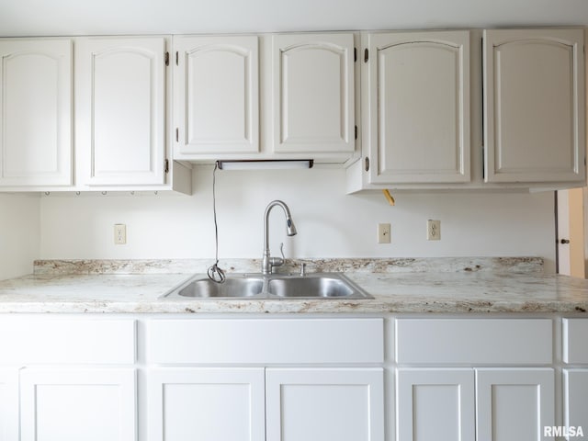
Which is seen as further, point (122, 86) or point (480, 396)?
point (122, 86)

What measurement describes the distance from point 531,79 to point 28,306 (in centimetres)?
222

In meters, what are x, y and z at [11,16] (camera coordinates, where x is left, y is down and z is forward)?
(1.21, -0.87, 1.44)

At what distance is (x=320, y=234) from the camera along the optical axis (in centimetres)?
186

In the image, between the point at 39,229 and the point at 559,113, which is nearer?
the point at 559,113

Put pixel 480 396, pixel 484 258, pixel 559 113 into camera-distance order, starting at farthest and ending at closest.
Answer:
pixel 484 258
pixel 559 113
pixel 480 396

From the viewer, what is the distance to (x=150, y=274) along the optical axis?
182 cm

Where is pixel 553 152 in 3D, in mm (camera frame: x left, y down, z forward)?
(-1138, -296, 1477)

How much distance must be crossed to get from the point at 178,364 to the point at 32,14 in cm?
158

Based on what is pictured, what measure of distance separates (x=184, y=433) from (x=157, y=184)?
101 centimetres

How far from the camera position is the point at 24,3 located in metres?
1.37

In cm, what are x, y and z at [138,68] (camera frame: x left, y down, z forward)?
(70, -69, 152)

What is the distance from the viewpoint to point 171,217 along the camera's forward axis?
73.0 inches

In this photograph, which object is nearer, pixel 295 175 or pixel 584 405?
pixel 584 405

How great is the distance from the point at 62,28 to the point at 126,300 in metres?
1.27

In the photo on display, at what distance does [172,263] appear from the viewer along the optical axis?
1831mm

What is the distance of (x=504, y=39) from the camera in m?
1.49

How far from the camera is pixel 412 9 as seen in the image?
1.42 m

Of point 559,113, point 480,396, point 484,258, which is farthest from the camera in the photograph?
point 484,258

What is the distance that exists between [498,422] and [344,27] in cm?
168

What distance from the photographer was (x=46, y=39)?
154 centimetres

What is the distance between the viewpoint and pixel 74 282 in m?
1.60

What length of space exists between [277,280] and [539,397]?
114 centimetres
